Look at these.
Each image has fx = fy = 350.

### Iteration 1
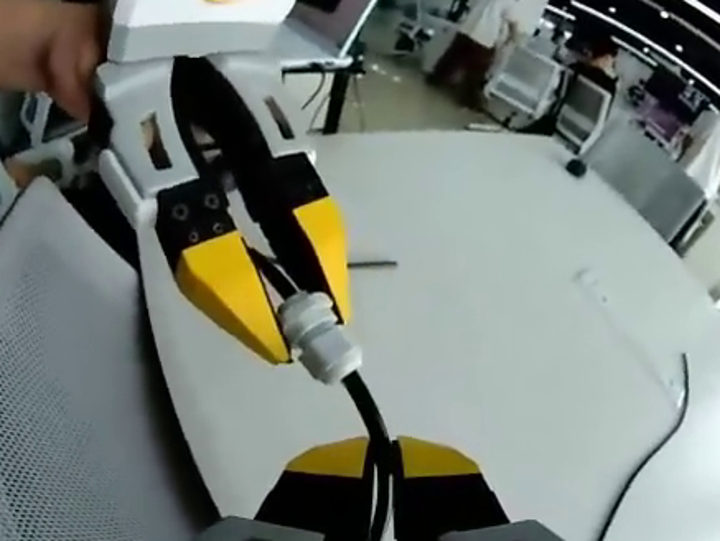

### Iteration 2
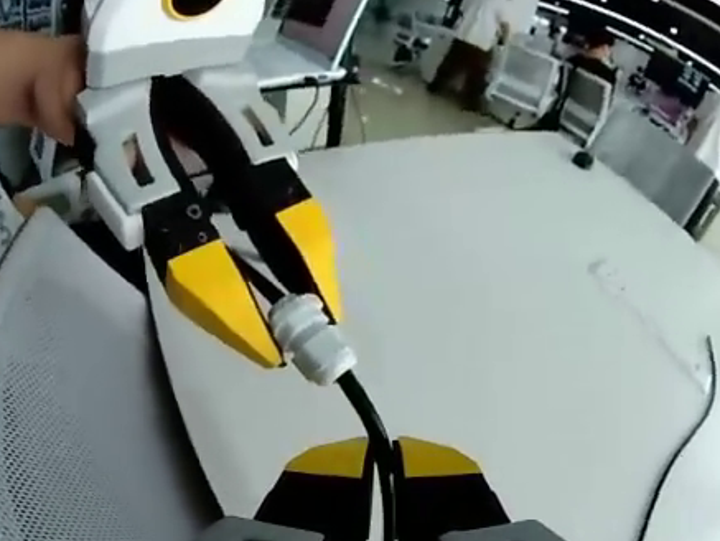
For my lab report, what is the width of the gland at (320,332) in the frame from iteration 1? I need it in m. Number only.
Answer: 0.019
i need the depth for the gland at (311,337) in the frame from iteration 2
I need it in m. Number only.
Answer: 0.108
